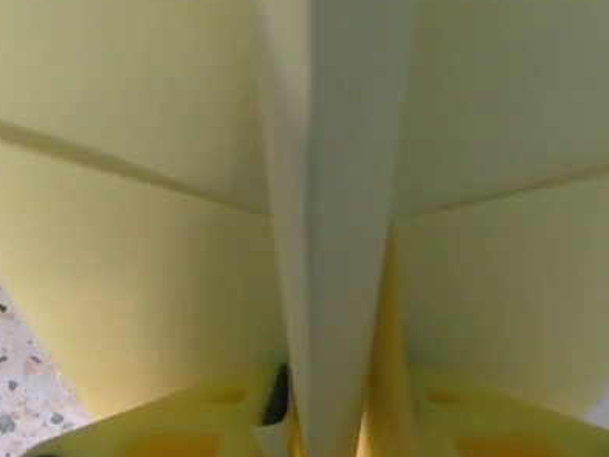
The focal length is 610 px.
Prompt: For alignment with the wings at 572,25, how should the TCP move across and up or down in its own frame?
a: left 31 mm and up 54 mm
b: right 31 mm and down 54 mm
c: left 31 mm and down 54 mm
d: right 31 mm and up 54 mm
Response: d

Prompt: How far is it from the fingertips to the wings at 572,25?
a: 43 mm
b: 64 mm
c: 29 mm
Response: b

